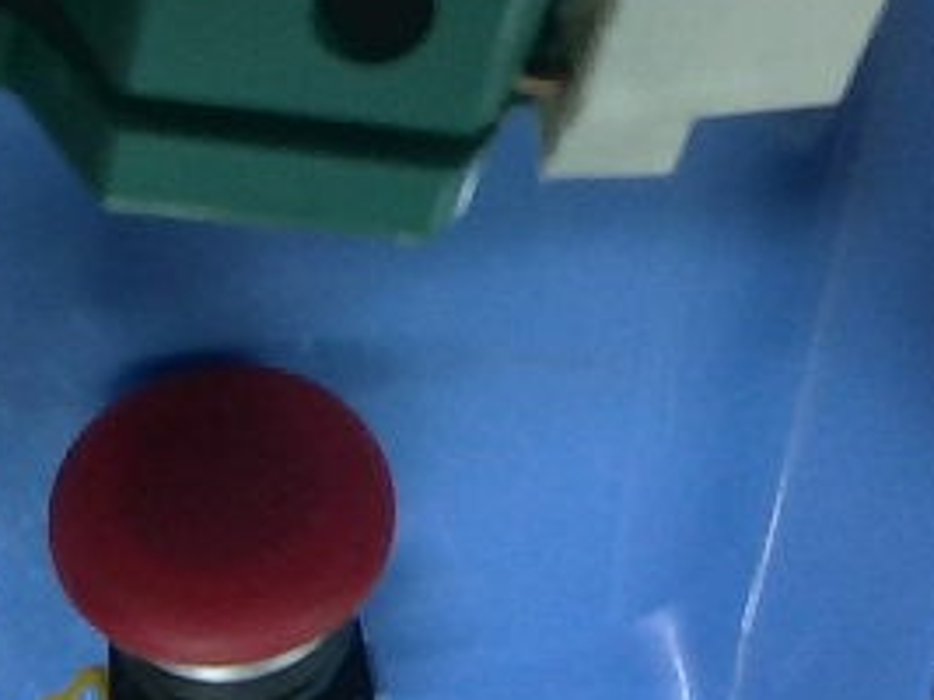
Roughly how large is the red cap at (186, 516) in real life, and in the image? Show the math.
Real size ~ 3.7 cm
Edge pixels: (50, 516), (393, 516)
Size in pixels = 393 - 50 = 343 px
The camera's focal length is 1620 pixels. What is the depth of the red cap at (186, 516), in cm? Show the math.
Distance = focal length * real size / size in pixels = 1620 * 3.7 / 343 = 17.5 cm
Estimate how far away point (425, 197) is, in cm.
12.2
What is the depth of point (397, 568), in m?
0.222
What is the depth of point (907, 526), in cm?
19.8
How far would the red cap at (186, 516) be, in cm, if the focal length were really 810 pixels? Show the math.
Distance = focal length * real size / size in pixels = 810 * 3.7 / 343 = 8.7 cm
